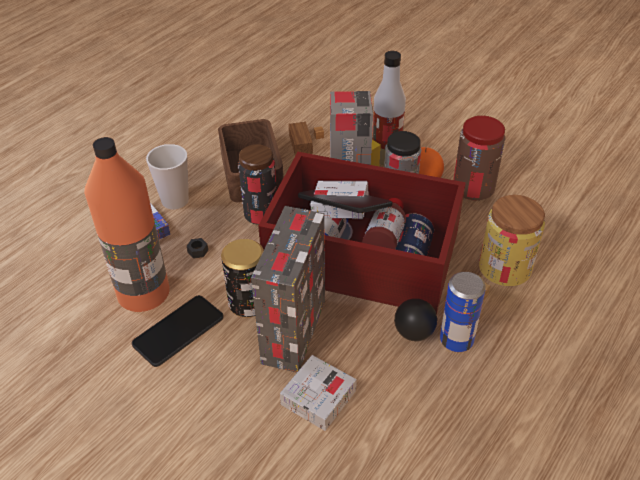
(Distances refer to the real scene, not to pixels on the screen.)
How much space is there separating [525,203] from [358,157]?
303mm

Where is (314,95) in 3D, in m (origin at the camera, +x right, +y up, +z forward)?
(-0.012, 0.322, 1.664)

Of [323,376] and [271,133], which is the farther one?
[271,133]

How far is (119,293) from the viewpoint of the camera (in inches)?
47.40

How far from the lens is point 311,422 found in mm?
1070

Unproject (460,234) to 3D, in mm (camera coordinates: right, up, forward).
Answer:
(253, 10, 1344)

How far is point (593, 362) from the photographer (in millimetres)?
1142

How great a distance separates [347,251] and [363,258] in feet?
0.09

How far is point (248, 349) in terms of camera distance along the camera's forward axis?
116.7 centimetres

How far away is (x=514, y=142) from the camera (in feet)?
5.03

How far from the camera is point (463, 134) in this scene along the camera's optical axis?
4.380ft

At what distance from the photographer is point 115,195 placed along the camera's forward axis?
105.6cm

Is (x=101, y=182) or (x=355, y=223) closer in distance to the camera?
(x=101, y=182)

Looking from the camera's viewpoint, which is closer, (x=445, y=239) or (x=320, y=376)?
(x=320, y=376)

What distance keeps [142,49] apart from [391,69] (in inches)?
29.27

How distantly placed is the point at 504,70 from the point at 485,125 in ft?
1.50

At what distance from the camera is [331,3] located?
6.457ft

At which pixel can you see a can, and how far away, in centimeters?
(462, 311), 108.5 centimeters
